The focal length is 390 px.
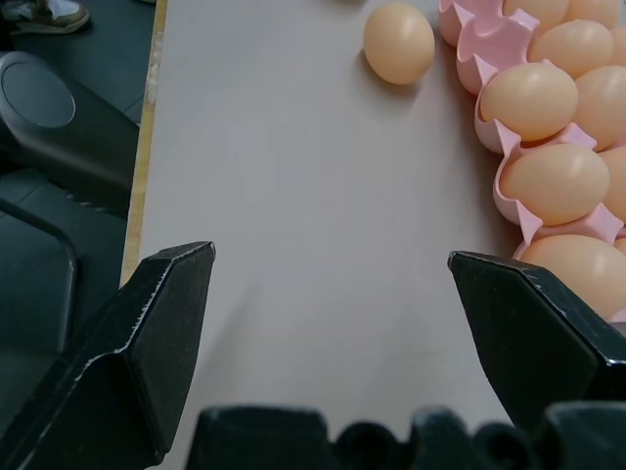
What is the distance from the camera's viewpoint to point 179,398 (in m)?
0.074

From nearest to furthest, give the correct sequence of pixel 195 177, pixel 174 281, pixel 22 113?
pixel 174 281
pixel 195 177
pixel 22 113

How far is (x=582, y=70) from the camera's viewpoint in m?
0.219

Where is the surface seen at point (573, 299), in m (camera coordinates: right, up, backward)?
(0.046, -0.011, -0.066)

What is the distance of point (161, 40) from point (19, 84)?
0.572 feet

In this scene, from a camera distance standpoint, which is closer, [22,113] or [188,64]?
[188,64]

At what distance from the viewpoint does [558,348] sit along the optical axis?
6.3cm

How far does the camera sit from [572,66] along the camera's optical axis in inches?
8.63

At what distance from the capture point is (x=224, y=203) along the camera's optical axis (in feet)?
0.603

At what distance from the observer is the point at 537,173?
0.598 feet

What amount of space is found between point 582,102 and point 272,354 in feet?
0.696

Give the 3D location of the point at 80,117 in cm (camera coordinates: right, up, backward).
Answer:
(-20.0, 10.3, -33.4)

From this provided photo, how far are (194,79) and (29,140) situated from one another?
19.1cm

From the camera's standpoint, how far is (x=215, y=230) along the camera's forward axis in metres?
0.177

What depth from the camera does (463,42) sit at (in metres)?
0.232

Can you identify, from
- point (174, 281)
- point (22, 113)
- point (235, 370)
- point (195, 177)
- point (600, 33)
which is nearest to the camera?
point (174, 281)

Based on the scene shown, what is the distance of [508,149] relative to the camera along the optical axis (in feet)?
0.628

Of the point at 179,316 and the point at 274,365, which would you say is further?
the point at 274,365

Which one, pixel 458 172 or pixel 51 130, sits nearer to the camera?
pixel 458 172

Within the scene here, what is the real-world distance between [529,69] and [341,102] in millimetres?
98

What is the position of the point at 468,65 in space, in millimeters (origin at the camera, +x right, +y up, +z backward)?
(93, 98, -221)

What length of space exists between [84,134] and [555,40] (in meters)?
0.362

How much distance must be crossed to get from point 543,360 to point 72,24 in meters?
1.361
